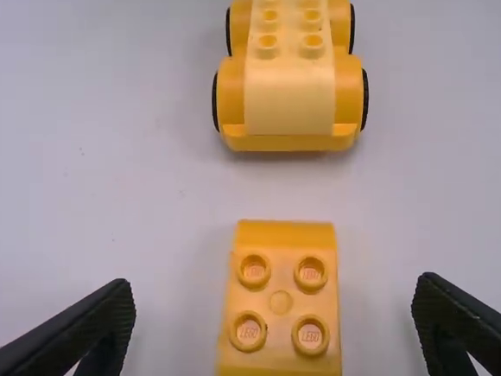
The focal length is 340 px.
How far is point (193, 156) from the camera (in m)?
0.149
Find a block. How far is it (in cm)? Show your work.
Location: (280, 316)
Edges: (225, 298), (338, 298)
Size in the image = 338 − 225 = 113 px
Actual size ≈ 3.1 cm
Depth = focal length × actual size ÷ size in the image = 340 × 3.1 ÷ 113 = 9.3 cm
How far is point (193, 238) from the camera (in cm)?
12.7
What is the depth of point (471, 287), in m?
0.113
